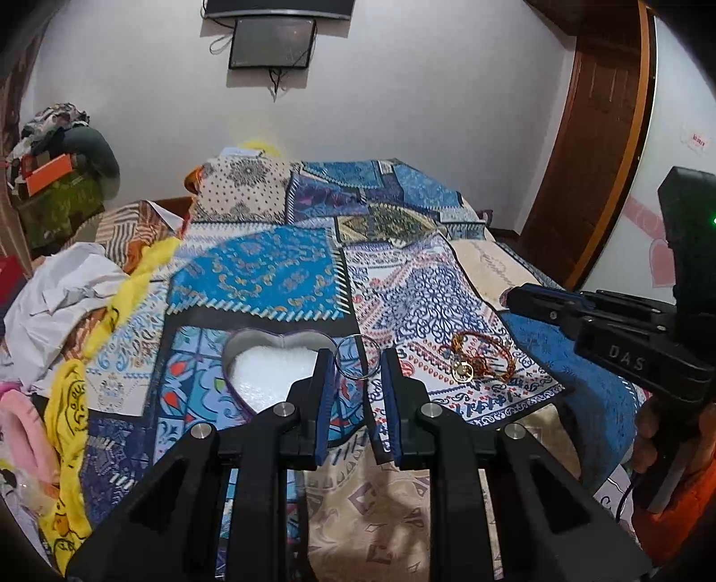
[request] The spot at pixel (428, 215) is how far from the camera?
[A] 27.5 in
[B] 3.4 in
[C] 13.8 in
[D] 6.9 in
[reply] A
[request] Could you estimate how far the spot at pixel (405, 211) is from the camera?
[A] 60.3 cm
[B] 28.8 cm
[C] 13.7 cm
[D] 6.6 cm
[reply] A
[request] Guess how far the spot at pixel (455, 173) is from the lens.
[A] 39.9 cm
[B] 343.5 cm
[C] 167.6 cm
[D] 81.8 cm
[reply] C
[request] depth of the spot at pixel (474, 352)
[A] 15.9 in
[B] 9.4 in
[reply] B
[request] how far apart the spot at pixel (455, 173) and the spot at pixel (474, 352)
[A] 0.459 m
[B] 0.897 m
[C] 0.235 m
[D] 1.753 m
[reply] D
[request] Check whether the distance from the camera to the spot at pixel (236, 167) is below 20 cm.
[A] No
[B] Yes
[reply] A
